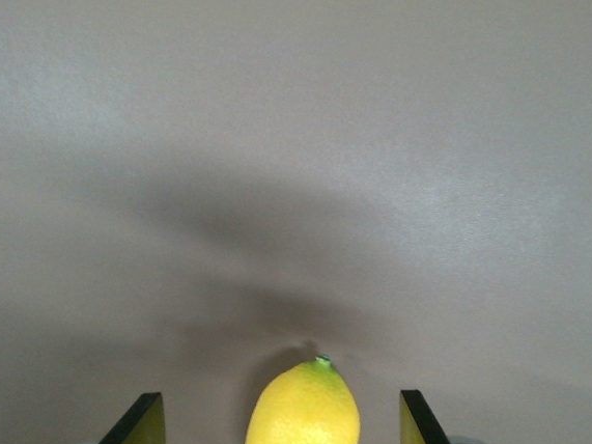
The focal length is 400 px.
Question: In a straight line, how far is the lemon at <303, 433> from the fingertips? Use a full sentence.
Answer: The lemon at <303, 433> lies roughly 0.041 meters from the fingertips.

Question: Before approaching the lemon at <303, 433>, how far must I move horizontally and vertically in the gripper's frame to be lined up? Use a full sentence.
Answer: In the gripper's frame, pointing the fingers straight at the lemon at <303, 433> calls for a shift of 0.008 meters to the right and 0.031 meters down.

